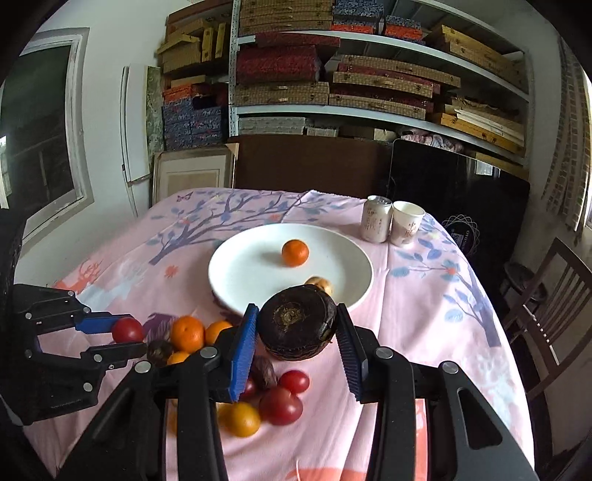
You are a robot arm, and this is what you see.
Quick check: width of the dark passion fruit at (x=296, y=324)? Answer: 1.6 inches
which one closer to camera, the dark passion fruit at (x=296, y=324) or the drink can at (x=377, y=214)? Answer: The dark passion fruit
What's the depth to the white plate? Answer: 14.8 inches
